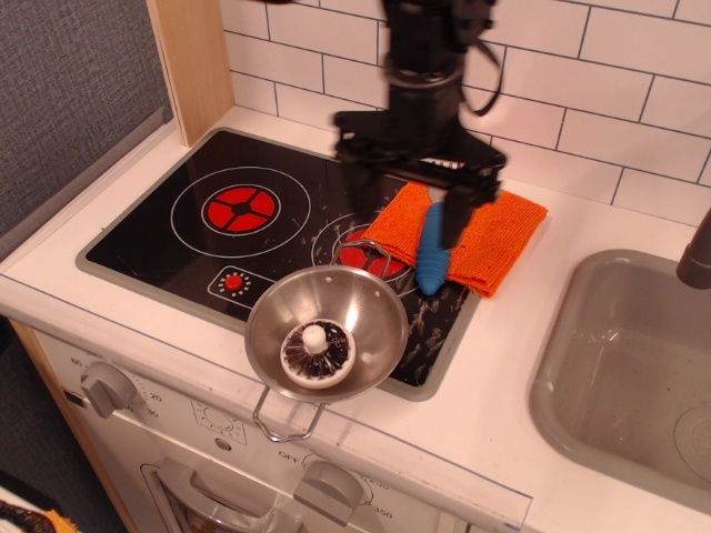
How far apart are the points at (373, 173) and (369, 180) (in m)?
0.011
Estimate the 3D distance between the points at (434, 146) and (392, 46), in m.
0.058
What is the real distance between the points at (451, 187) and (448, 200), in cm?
0.8
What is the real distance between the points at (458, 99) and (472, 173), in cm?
4.3
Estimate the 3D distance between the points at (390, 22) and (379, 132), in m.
0.068
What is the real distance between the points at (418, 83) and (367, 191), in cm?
9.3
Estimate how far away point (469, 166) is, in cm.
37.1
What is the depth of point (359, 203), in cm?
40.9
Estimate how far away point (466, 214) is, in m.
0.376
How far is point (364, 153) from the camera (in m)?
0.392
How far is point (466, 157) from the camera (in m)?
0.359
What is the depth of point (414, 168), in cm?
38.2
